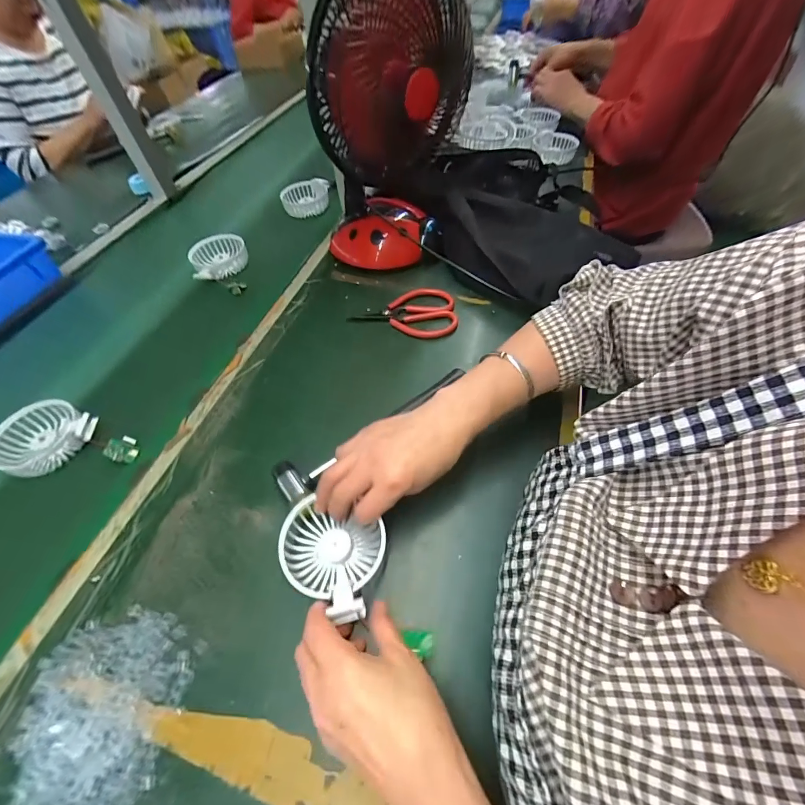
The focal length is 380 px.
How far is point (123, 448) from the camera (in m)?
0.419
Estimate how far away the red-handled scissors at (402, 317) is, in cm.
51.6
